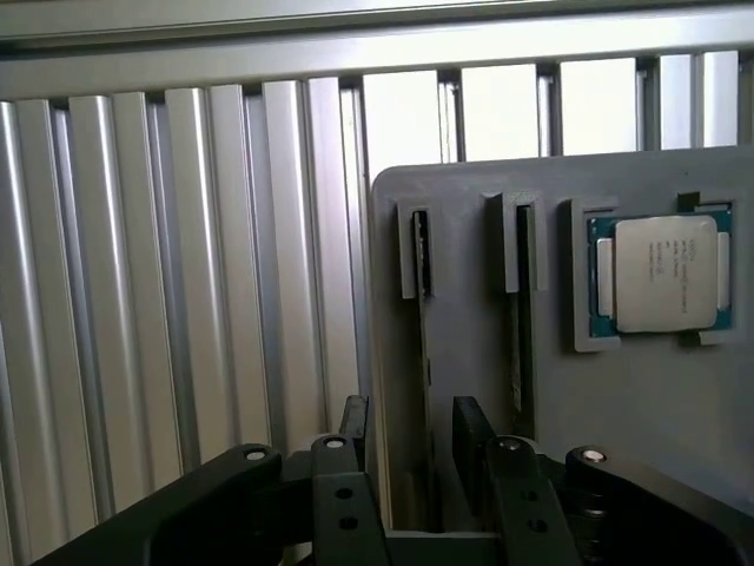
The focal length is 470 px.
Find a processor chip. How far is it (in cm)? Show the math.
Position in the image: (666, 254)
Edge pixels: (665, 217), (665, 331)
Span in pixels = 331 - 217 = 114 px
Real span ≈ 4.2 cm
Distance from the camera = focal length * real span / span in pixels = 470 * 4.2 / 114 = 17.3 cm
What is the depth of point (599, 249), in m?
0.171
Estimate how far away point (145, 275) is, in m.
0.196
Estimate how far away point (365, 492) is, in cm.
8.6
